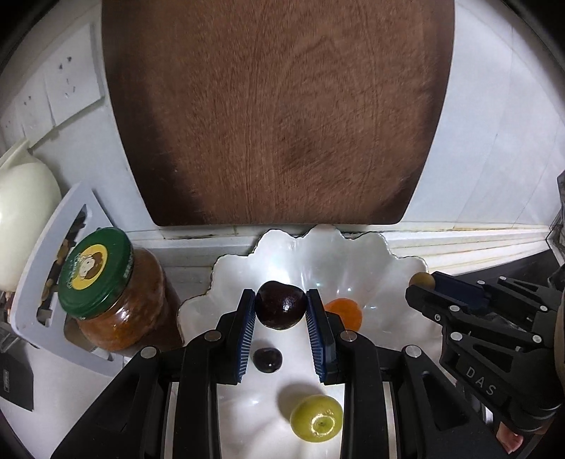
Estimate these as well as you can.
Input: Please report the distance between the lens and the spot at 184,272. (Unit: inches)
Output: 11.0 inches from the camera.
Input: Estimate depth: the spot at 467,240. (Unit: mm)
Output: Roughly 277 millimetres.
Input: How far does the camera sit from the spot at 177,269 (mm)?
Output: 282 millimetres.
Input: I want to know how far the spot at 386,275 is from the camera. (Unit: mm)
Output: The spot at 386,275 sits about 233 millimetres away.
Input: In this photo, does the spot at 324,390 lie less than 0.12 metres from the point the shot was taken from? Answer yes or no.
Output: no
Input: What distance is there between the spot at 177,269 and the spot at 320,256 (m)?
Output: ~0.197 metres
